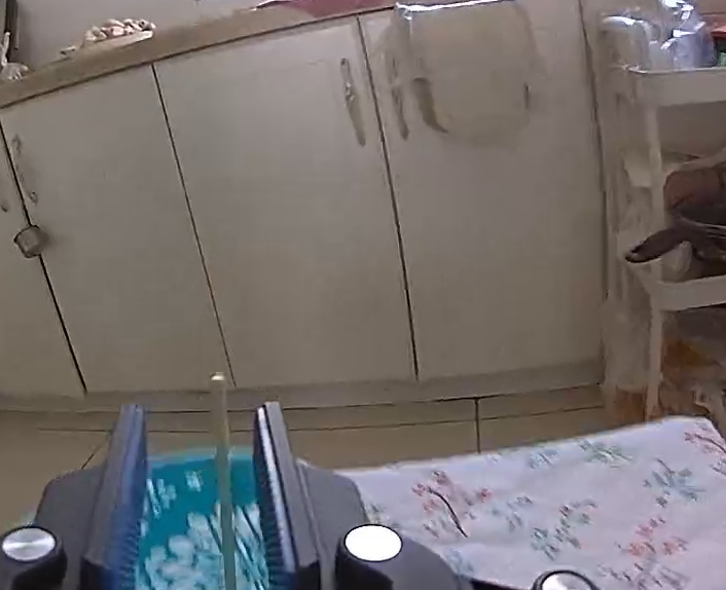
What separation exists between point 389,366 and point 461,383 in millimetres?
144

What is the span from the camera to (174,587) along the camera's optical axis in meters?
0.22

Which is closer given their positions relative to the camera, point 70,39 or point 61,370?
point 61,370

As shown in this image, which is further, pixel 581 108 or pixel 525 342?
pixel 525 342

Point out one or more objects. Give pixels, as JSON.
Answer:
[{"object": "chopstick", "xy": [224, 509]}]

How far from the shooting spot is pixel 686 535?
0.33 meters

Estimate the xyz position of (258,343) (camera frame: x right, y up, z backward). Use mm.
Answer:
(-202, -95, -1218)

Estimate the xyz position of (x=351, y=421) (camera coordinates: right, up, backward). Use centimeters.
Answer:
(-1.8, -24.5, -121.4)

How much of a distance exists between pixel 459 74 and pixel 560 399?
0.64 metres

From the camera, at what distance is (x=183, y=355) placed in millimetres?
1252

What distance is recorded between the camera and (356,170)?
3.447 feet

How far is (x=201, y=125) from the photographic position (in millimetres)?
1047

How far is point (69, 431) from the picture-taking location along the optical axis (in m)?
1.30

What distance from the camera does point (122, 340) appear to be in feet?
4.10

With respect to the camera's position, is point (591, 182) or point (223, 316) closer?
point (591, 182)

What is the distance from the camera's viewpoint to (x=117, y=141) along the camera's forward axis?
1.07m

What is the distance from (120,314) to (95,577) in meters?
1.24

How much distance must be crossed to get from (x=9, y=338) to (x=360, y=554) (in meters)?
1.45
